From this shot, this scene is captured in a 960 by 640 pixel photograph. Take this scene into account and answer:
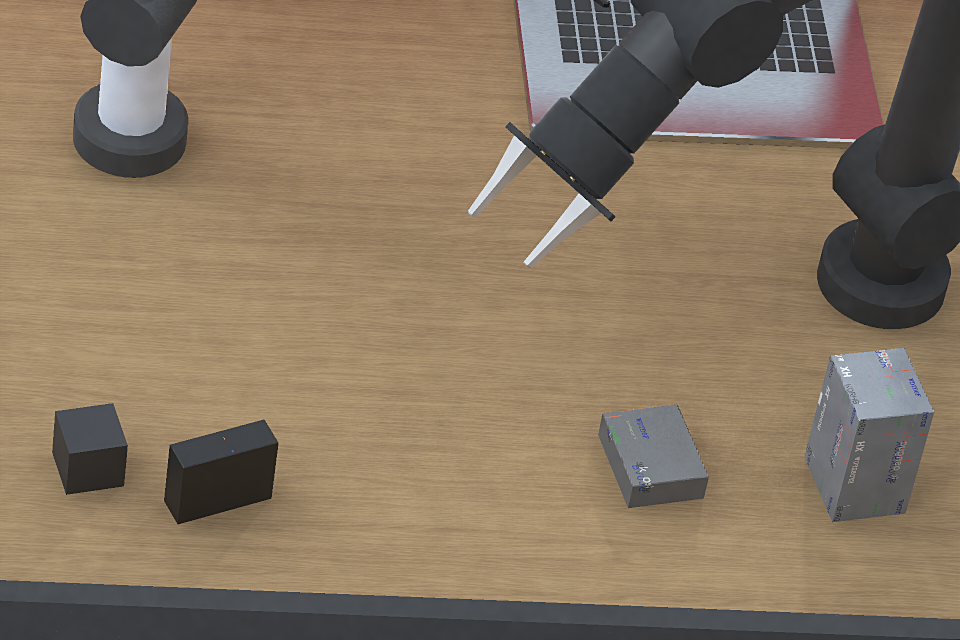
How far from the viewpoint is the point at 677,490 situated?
358.4cm

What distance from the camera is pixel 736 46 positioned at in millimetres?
3443

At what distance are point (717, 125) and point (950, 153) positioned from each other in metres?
0.324

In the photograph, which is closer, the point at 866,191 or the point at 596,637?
the point at 596,637

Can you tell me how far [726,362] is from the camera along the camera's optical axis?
3726 millimetres

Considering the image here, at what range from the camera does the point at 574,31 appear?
4005mm

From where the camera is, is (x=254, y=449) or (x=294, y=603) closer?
(x=294, y=603)

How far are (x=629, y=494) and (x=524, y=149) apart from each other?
12.64 inches

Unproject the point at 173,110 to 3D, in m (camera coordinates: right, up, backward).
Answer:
(-0.279, 0.191, -3.822)

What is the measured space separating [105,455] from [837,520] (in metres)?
0.630

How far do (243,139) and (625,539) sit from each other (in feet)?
1.885

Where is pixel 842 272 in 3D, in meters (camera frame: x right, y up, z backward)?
(0.326, 0.043, -3.777)

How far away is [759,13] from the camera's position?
3.430 meters

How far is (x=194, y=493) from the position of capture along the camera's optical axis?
3.488m

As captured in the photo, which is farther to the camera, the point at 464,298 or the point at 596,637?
the point at 464,298

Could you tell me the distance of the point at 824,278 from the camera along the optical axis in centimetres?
378.9

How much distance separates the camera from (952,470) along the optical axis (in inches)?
144.25

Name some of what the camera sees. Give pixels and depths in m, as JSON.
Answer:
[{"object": "block", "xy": [89, 448], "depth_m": 3.488}]
